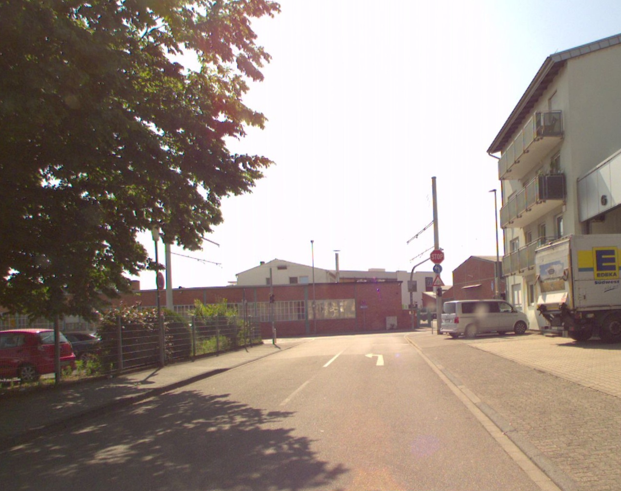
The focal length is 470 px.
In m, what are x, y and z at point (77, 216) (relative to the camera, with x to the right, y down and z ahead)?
(-5.63, -0.61, 12.94)

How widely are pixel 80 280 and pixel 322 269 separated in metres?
52.7

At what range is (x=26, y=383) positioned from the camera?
1181 centimetres

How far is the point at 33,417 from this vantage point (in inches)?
313

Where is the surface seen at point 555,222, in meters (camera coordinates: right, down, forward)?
(11.60, -1.12, 21.01)

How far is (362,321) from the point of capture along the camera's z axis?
48315mm

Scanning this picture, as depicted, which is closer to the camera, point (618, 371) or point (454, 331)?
point (618, 371)

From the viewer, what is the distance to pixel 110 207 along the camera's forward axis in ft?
39.6

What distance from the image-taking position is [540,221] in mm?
22938

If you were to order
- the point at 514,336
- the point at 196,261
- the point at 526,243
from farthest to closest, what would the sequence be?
the point at 196,261 → the point at 526,243 → the point at 514,336

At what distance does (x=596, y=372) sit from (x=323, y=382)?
583 centimetres

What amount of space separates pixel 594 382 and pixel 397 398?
142 inches

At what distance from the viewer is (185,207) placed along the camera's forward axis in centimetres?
1326

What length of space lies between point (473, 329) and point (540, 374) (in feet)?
45.8

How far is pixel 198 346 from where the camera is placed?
21.1 meters

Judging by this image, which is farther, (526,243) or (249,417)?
(526,243)

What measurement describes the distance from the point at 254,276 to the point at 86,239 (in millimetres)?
56316

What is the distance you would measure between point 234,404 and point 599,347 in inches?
434

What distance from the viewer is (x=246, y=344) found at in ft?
79.6

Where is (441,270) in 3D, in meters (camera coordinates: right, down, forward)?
(8.27, 1.52, 28.47)

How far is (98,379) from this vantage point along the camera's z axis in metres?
12.2

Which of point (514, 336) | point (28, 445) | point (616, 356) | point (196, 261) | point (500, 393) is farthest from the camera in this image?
point (196, 261)

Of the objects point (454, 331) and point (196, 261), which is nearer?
point (454, 331)
